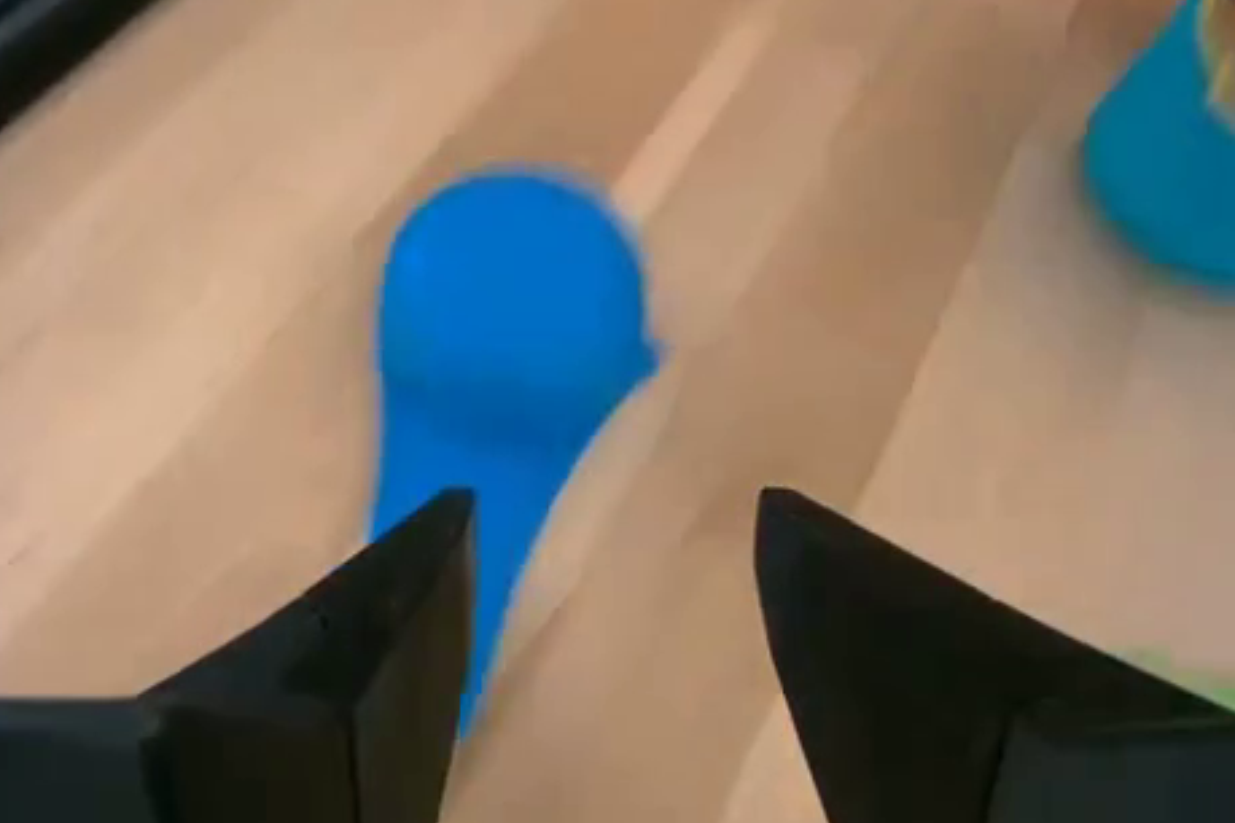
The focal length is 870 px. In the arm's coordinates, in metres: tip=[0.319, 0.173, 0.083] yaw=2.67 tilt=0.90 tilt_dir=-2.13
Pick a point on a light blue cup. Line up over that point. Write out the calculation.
Light blue cup: pixel (1233, 211)
Spot straight below the gripper: (542, 669)
Error right in the image ~ 0.175 m
Error up in the image ~ 0.108 m
Image right, in the arm's axes = (cos(yaw), sin(yaw)) = (cos(2.67), sin(2.67)) = (-0.891, 0.454)
Image up, in the arm's axes = (-sin(yaw), cos(yaw)) = (-0.454, -0.891)
Move = error right * image right + error up * image up = 0.175 * (-0.891, 0.454) + 0.108 * (-0.454, -0.891) = (-0.205, -0.017) m
Target = tip + move = (0.319, 0.173) + (-0.205, -0.017) = (0.114, 0.156) m
Length of the move = sqrt((-0.205)**2 + (-0.017)**2) = 0.206 m
Lined up already (within 0.02 m)? 0.206 >= 0.02, so no
